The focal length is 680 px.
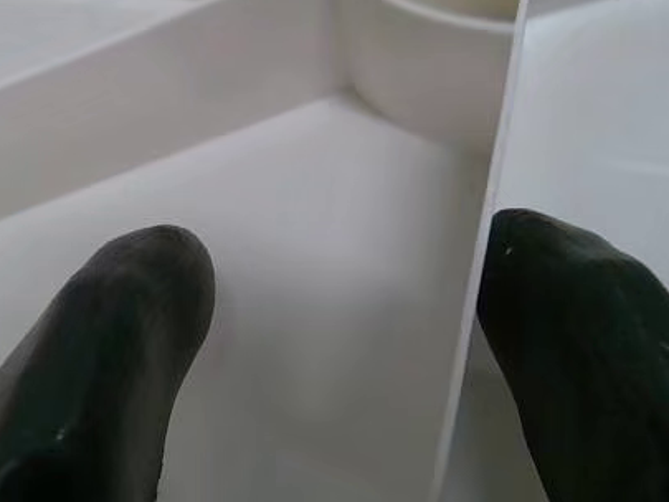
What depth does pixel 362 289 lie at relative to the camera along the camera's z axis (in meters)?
0.116

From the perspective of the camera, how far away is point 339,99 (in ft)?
0.437

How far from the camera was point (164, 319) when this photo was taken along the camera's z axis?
0.263 feet

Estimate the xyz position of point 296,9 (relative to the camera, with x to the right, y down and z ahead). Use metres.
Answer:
(-0.007, -0.041, 0.115)

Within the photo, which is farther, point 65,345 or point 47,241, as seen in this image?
point 47,241

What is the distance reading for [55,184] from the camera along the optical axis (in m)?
0.137

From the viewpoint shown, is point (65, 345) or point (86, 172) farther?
point (86, 172)

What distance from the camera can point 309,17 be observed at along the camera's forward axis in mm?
117

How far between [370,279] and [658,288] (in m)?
0.051

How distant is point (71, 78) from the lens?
4.61 inches

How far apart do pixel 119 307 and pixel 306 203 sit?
0.059 meters

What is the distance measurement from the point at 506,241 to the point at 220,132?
67mm

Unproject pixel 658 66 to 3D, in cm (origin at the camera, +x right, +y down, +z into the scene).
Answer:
(5.8, -3.3, 12.5)

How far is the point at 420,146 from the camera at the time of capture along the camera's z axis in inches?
4.98

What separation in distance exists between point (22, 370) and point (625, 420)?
55mm

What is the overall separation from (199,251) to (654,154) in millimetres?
78

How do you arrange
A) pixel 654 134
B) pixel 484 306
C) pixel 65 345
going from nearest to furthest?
1. pixel 65 345
2. pixel 484 306
3. pixel 654 134

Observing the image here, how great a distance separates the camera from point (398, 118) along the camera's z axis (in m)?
0.128

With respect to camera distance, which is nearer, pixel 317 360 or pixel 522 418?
pixel 522 418

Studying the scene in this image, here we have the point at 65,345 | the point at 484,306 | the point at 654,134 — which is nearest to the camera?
the point at 65,345

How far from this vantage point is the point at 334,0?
0.116 m

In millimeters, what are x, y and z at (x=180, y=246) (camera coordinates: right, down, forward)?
(-21, -1, 94)
